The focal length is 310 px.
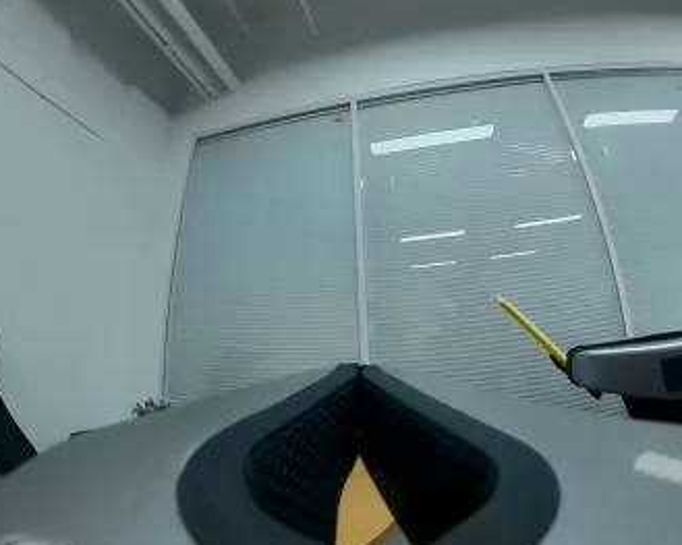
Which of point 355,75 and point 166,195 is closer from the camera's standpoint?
point 355,75

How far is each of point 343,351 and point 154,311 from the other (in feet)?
3.43

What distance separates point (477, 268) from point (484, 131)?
0.67 metres

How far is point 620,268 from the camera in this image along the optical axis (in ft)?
3.39

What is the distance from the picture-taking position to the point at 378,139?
1442mm

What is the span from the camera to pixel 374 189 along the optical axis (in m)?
1.40

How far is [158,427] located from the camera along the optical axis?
71 mm

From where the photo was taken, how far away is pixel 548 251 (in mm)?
1140

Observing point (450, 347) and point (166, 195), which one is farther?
point (166, 195)

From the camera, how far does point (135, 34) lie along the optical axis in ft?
4.82

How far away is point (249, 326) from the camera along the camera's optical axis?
1441 millimetres

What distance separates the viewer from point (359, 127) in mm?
1486

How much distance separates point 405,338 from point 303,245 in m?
0.62

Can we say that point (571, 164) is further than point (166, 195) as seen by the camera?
No

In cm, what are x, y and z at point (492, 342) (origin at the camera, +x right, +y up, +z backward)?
(58.3, -28.7, -114.7)

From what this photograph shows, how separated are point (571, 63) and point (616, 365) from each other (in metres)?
1.93

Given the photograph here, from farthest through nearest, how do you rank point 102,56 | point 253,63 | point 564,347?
point 253,63
point 102,56
point 564,347

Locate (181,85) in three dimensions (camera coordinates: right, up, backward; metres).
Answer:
(-1.211, 1.345, -1.927)

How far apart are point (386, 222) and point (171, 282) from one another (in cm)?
118.2

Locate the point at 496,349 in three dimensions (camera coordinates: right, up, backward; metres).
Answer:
(0.597, -0.311, -1.138)

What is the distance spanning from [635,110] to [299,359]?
6.830 feet

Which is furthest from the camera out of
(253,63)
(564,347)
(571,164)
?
(253,63)

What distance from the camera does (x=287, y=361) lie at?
1.36 m
